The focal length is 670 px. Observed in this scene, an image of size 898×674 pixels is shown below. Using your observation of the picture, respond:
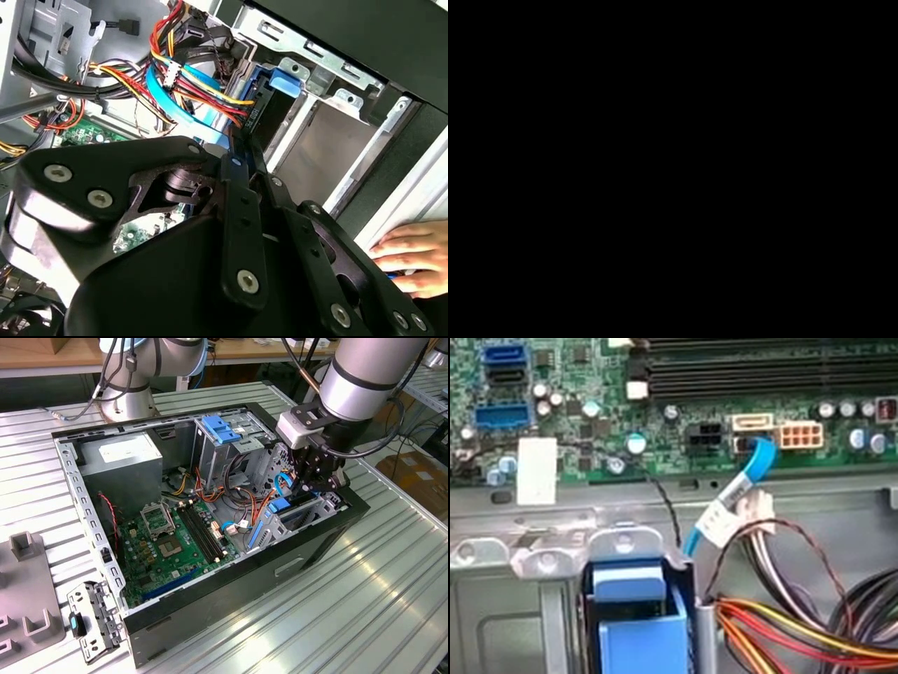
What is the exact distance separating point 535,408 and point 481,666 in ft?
0.401

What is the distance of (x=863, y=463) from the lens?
1.021 ft

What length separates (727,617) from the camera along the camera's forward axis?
10.83 inches

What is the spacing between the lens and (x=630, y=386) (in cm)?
27.5

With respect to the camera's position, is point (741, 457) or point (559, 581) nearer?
point (559, 581)

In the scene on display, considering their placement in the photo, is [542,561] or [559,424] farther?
[559,424]

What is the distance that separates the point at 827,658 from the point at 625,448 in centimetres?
12.2

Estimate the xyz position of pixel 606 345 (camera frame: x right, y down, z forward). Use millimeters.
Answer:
(-29, -68, 291)

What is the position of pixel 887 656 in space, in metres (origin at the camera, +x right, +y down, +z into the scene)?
(0.080, 0.057, 0.249)

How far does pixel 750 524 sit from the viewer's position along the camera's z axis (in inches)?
11.64

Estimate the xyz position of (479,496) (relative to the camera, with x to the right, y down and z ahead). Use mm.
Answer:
(-86, -4, 293)

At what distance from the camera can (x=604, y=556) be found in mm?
153

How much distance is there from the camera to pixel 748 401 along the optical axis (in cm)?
29.8

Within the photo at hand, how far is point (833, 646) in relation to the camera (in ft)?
0.810

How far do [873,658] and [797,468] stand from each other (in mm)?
95

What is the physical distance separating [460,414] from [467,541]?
0.149 m

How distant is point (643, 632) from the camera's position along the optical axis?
0.512 ft

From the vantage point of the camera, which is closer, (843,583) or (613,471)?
(613,471)

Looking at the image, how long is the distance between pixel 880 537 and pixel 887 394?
0.218 ft

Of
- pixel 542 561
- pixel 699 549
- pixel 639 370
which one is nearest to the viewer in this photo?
pixel 542 561

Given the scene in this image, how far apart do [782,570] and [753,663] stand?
0.235 feet

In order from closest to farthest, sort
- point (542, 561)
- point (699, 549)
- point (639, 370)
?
point (542, 561) < point (639, 370) < point (699, 549)

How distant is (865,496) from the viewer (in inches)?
12.54
